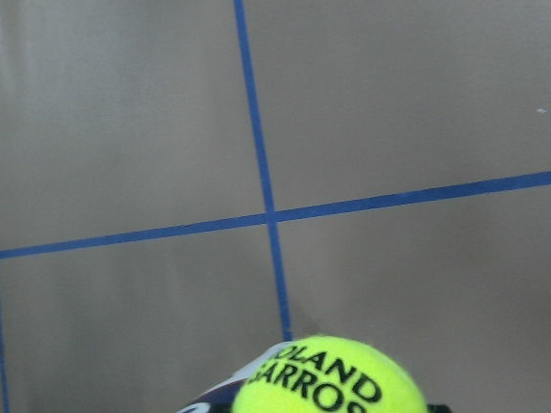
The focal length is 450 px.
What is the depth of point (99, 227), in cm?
50.0
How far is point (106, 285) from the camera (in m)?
0.493
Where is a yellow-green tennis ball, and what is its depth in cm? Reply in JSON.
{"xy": [321, 373], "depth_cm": 12.2}
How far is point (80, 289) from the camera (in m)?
0.509
